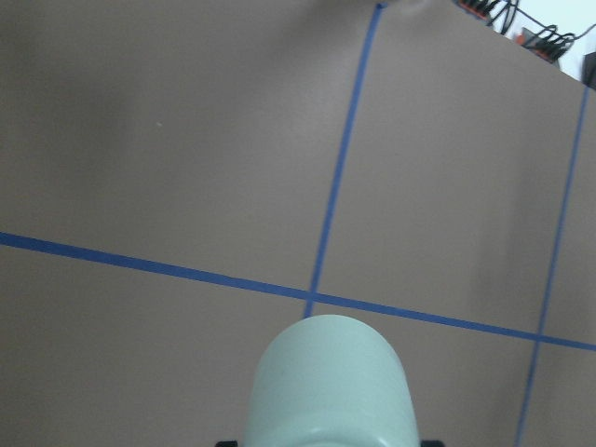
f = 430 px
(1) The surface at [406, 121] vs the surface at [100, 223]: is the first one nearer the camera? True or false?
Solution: False.
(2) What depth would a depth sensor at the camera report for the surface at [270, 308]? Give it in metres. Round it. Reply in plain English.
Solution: Around 0.45 m.
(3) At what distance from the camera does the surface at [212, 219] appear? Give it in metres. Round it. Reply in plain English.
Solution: I'd say 0.43 m.
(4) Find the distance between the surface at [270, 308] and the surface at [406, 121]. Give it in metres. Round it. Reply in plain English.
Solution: roughly 0.27 m
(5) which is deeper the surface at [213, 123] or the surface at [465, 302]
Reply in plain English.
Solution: The surface at [465, 302] is further away.
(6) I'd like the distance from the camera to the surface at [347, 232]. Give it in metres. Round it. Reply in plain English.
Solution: Close to 0.49 m.
